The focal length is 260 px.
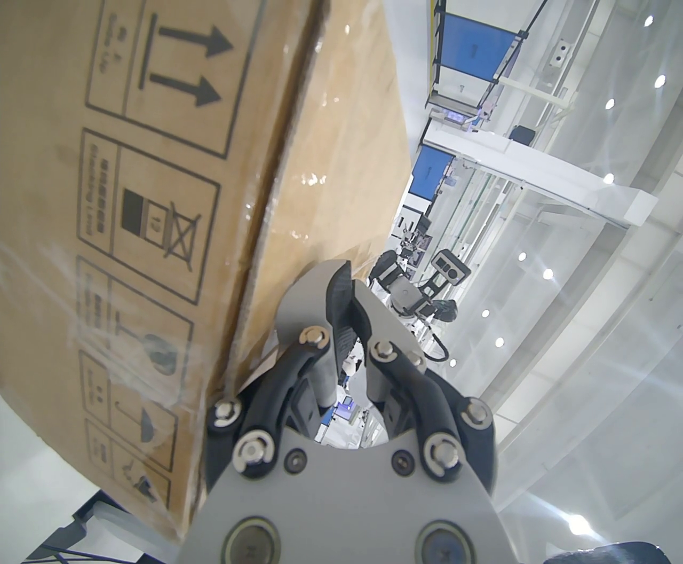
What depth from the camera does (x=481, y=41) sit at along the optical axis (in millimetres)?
2855

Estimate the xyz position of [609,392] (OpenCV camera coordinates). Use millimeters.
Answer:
(4127, 1762, 3687)

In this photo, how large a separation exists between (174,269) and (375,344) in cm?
6.4

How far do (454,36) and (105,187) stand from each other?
4.39 m

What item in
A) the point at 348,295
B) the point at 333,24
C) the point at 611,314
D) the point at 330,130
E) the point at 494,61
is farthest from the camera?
the point at 611,314

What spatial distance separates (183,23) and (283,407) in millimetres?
94

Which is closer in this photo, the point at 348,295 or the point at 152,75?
the point at 152,75

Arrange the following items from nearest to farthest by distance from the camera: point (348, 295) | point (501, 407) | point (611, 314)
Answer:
1. point (348, 295)
2. point (611, 314)
3. point (501, 407)

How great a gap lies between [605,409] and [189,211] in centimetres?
580.8

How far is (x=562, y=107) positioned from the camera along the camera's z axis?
4224 mm

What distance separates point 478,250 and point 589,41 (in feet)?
14.50

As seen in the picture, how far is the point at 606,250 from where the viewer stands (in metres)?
4.01

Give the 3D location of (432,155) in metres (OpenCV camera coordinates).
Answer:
(1.876, -2.827, 5.641)

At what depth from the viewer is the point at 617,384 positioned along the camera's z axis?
3607 millimetres

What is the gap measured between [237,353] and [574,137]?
676.9cm

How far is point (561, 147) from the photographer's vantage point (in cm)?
466.5

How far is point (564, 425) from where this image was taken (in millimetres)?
4208

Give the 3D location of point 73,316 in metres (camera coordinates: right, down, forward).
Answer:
(-0.095, 0.012, 0.082)

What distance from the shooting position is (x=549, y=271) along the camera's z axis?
4.96 metres

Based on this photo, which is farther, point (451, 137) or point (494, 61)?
point (451, 137)

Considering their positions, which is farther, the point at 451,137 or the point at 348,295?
the point at 451,137

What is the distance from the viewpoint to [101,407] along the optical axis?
9.2 centimetres

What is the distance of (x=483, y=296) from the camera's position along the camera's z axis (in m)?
6.46
